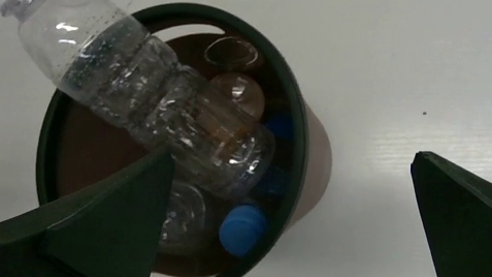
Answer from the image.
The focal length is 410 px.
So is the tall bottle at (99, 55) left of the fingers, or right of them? It's left for the tall bottle at (99, 55).
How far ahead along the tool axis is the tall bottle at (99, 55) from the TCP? Approx. 8.4 cm.
